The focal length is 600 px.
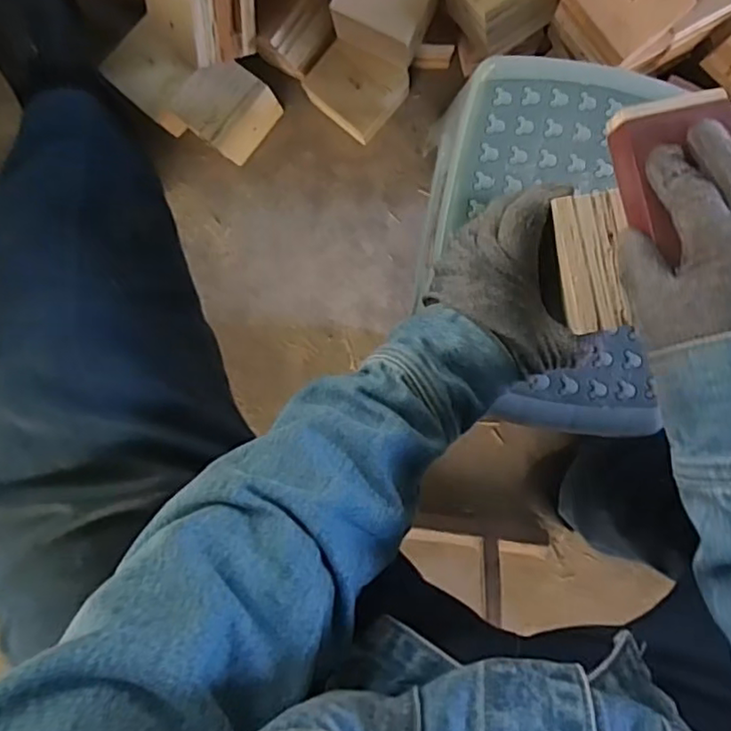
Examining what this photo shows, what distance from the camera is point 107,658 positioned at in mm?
258

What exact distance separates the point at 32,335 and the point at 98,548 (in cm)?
13.8

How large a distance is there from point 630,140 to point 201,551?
33.2cm

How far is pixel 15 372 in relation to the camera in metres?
0.39

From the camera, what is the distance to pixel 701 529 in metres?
0.32

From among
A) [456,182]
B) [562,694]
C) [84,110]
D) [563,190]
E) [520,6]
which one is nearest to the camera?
[562,694]

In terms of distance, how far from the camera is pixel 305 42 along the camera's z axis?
0.68 m

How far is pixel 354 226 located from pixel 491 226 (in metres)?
0.40

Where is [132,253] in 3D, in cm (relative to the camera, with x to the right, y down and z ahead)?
(-20.8, -10.5, 55.6)

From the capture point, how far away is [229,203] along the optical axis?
804mm

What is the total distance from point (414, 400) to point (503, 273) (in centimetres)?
10.6

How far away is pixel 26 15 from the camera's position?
66.2 cm

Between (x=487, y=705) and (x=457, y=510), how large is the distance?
56.5 centimetres

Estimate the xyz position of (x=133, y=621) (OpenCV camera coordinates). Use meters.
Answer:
(-0.091, 0.100, 0.269)

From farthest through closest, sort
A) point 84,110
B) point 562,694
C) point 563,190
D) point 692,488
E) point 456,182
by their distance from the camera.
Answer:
point 84,110 → point 456,182 → point 563,190 → point 692,488 → point 562,694

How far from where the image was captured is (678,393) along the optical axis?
31.7 centimetres

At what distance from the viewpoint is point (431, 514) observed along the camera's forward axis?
817mm

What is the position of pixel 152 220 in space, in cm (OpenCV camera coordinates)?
(-22.1, -15.5, 63.6)

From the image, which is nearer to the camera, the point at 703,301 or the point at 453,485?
the point at 703,301

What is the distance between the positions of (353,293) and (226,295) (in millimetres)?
166

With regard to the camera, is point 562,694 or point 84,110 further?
point 84,110

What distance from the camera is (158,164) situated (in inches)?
31.76

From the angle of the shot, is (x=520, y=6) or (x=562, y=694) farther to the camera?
(x=520, y=6)
